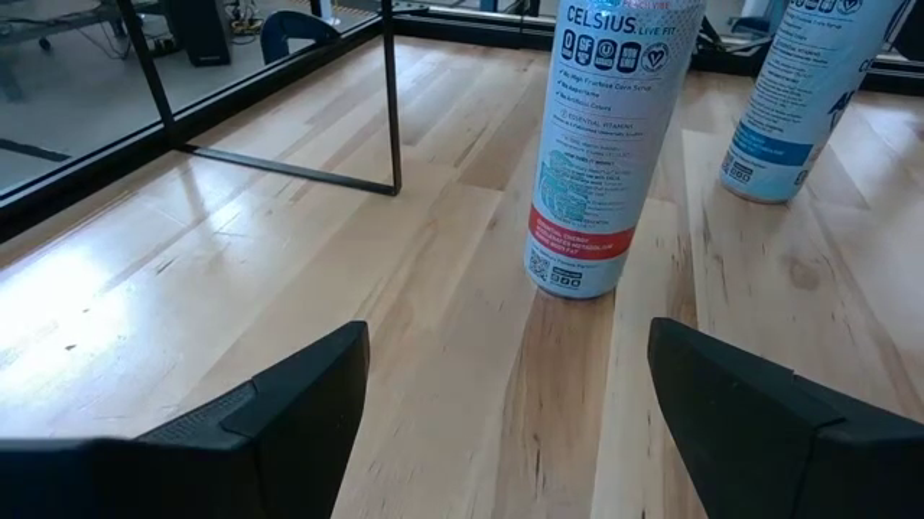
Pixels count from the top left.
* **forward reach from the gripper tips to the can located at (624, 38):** 9.3 centimeters.
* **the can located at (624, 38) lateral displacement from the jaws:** 4.8 centimeters to the right.
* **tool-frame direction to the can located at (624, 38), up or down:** Up.
